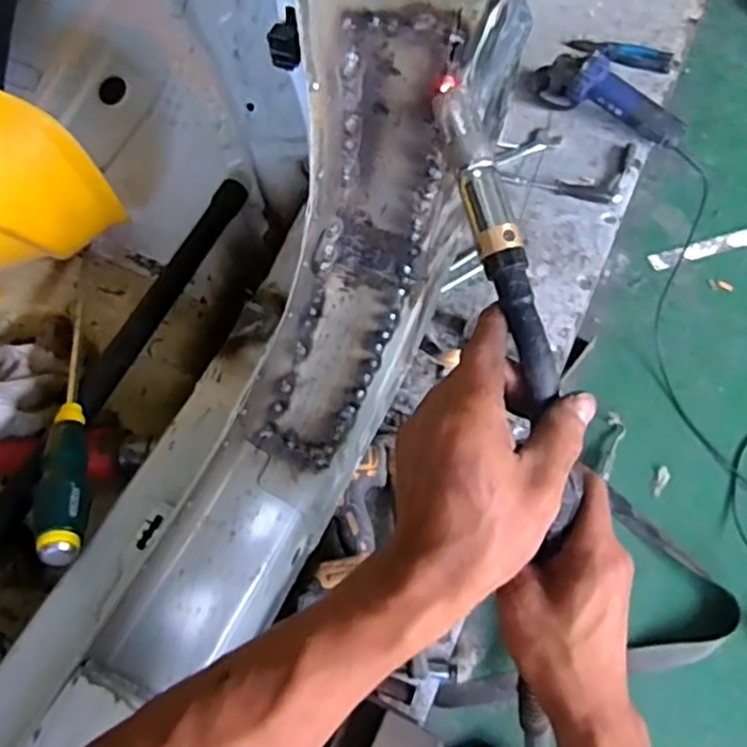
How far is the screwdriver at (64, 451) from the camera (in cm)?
52.0
